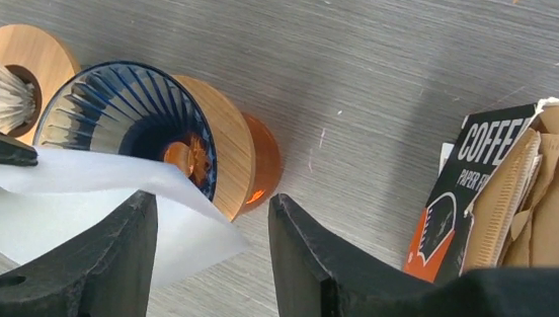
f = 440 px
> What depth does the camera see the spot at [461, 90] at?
13.9 inches
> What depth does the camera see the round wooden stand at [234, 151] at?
9.3 inches
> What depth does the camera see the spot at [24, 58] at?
12.1 inches
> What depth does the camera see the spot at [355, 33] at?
14.3 inches
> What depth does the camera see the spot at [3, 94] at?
10.4 inches
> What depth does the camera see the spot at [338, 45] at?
14.4 inches
